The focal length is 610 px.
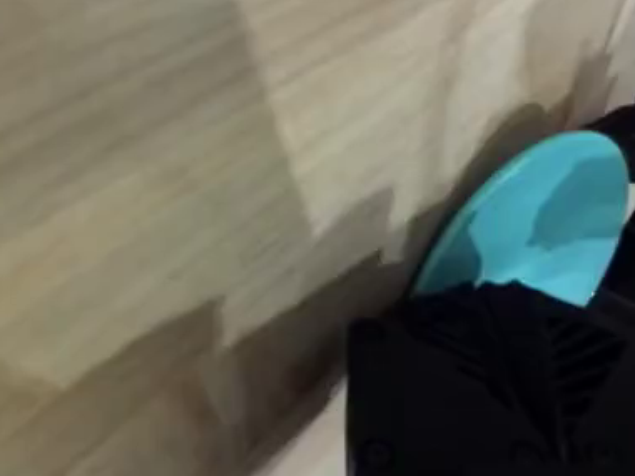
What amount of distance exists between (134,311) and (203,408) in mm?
37

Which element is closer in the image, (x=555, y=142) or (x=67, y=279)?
(x=67, y=279)

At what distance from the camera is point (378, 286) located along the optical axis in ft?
0.544

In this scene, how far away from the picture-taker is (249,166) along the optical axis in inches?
3.82

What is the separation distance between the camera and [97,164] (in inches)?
2.89

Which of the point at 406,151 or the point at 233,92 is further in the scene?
the point at 406,151

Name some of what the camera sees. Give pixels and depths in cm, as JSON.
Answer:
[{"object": "plate", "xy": [543, 216], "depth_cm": 20.8}]

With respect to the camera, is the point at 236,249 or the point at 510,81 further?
the point at 510,81

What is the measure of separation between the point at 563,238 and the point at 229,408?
146mm

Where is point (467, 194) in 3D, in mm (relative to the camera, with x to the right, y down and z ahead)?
(50, -14, 201)

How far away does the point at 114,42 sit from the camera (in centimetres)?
6.8

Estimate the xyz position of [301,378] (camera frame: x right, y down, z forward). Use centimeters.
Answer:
(-0.4, 3.5, 15.1)

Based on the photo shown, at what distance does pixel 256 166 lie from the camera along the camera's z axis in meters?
0.099

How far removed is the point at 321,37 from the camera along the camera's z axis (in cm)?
9.8

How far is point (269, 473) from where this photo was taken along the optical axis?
0.536ft

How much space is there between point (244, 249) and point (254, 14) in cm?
4.0

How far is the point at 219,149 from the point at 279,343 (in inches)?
2.24

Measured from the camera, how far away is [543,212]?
20.8 centimetres
